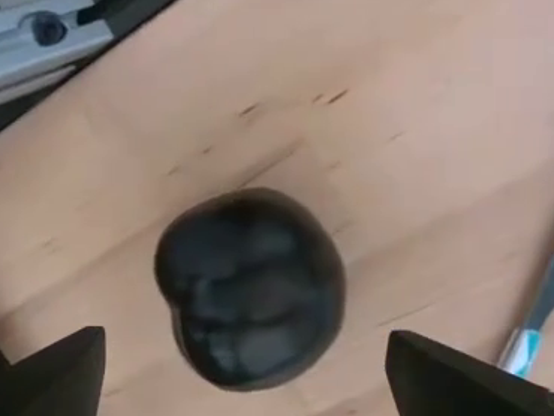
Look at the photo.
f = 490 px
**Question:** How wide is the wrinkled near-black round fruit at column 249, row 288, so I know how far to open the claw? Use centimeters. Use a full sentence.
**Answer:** The estimated width of the wrinkled near-black round fruit at column 249, row 288 is 4.7 centimeters.

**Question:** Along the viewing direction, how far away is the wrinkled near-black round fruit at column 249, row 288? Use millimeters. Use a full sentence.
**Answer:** The z-distance from the camera to the wrinkled near-black round fruit at column 249, row 288 is 120 millimeters.

